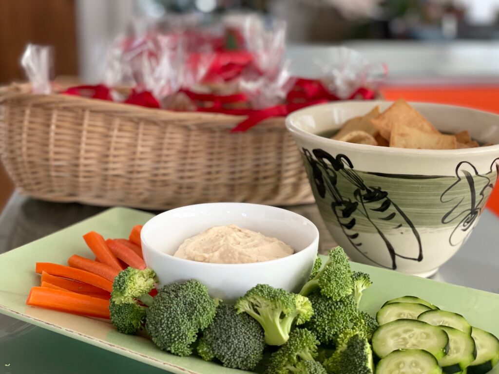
**Question:** Is the point at 121,189 set back farther from the camera than the cucumber slice seen at 409,337?
(a) No
(b) Yes
**Answer:** (b)

**Question:** Tell me how far into the scene the point at 258,314 sits, measured from the camera.
(a) 175 in
(b) 22 in
(c) 44 in
(d) 87 in
**Answer:** (b)

**Question:** Find the distance between the broccoli floret seen at 275,311 and the camera.
(a) 15 in
(b) 21 in
**Answer:** (b)

**Question:** Looking at this photo, what's the depth of the white ceramic bowl seen at 230,274?
(a) 12 in
(b) 22 in
**Answer:** (b)

**Question:** How far does the carrot stick seen at 67,302 lie from the point of view of this shot?
(a) 23 in
(b) 76 in
(c) 42 in
**Answer:** (a)

**Question:** Please verify whether the lens is less than 44 in from the point at 185,284.
(a) Yes
(b) No
**Answer:** (a)

